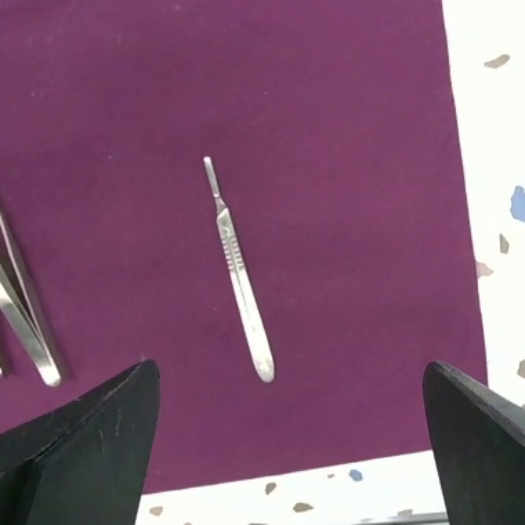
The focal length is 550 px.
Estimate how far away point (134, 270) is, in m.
0.320
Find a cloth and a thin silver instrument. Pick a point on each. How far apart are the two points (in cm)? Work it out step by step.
Cloth: at (89, 87), depth ≈ 29.7 cm
Thin silver instrument: at (259, 344), depth ≈ 32.8 cm
Gap in the image plane ≈ 17.0 cm
Depth gap = 32.8 - 29.7 = 3.1 cm
Total distance = √(gap in the image plane² + depth gap²) = √(17.0² + 3.1²) = 17.3 cm
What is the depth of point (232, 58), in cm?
29.0
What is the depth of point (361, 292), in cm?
31.8
